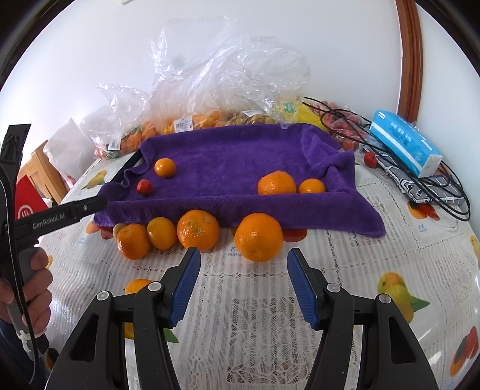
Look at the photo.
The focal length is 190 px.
Q1. width of the large orange seen at (259,236) in inches? Reply in plain English.
A1. The estimated width of the large orange seen at (259,236) is 1.6 inches.

Q2. How far off is the purple towel from whoever took this picture in inches? Reply in plain English.
A2. The depth at the purple towel is 11.2 inches.

Q3. How far into the scene is the large orange seen at (259,236), counting from the camera in inches? Reply in plain English.
A3. Seen from the camera, the large orange seen at (259,236) lies at a depth of 5.8 inches.

